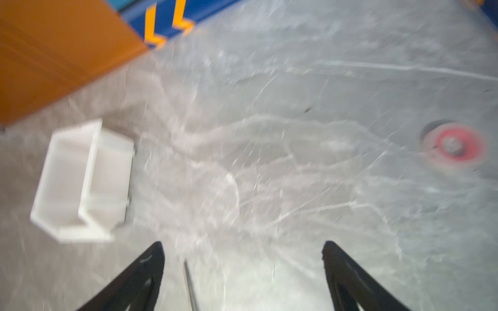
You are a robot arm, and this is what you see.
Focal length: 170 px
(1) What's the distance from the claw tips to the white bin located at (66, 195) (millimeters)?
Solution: Around 396 mm to the white bin located at (66, 195).
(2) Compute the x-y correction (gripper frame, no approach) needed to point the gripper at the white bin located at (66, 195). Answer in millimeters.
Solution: In gripper coordinates, pointing the fingers straight at the white bin located at (66, 195) calls for a shift of 322 mm left and 124 mm down.
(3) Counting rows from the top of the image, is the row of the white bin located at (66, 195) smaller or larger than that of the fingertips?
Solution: The row number is smaller for the white bin located at (66, 195).
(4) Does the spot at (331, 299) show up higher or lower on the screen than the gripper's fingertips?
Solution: In the photo, the spot at (331, 299) appears lower than the gripper's fingertips.
